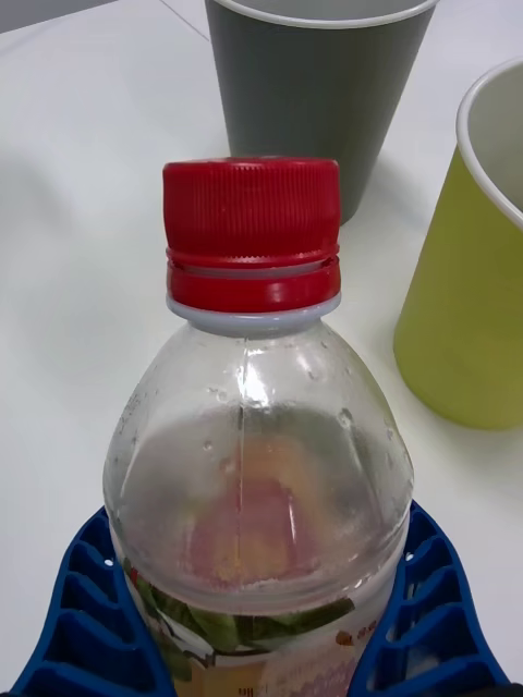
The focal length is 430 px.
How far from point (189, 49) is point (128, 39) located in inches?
4.42

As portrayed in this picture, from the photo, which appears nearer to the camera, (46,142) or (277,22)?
(277,22)

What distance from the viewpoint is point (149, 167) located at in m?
0.565

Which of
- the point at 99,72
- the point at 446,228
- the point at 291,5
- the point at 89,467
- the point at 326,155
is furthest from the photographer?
the point at 99,72

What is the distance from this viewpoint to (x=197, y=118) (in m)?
0.616

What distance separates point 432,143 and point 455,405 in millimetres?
408

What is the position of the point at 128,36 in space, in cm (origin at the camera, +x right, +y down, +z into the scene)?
(-22.2, -54.4, 72.8)

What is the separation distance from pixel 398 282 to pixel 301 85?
22.4 cm

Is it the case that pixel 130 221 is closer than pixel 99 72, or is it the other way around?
pixel 130 221

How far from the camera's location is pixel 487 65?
2.199ft

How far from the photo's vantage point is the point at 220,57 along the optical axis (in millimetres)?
356

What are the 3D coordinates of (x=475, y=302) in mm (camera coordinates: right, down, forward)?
(138, -31, 268)

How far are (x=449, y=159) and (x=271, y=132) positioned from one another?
12.15 inches

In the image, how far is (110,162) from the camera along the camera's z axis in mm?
569

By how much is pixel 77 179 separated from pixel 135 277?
7.50 inches

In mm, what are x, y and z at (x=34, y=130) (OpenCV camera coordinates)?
(-317, -317, 603)

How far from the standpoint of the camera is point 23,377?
405 millimetres

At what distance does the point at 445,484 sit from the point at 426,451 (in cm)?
3.0

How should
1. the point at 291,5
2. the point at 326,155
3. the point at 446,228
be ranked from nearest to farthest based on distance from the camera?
1. the point at 446,228
2. the point at 326,155
3. the point at 291,5

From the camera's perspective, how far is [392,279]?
470 mm

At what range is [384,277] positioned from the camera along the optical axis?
0.472 m

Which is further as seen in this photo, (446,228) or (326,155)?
(326,155)

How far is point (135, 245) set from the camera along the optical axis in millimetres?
497
